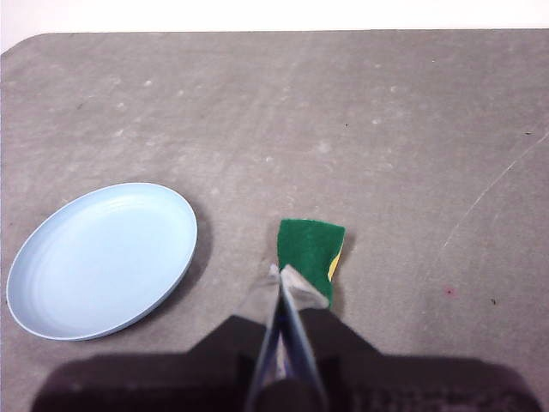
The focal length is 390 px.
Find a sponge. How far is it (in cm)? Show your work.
Location: (310, 245)
Opposite edges: (278, 253), (337, 264)
Apparent size = √((337 − 278)² + (264 − 253)²) = 60 px
Real size ≈ 5.8 cm
Depth = focal length × real size ÷ apparent size = 390 × 5.8 ÷ 60 = 37.7 cm
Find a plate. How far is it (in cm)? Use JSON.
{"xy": [111, 253], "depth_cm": 43.0}
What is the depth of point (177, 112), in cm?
61.2
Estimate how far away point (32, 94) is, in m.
0.706
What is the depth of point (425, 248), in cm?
39.1
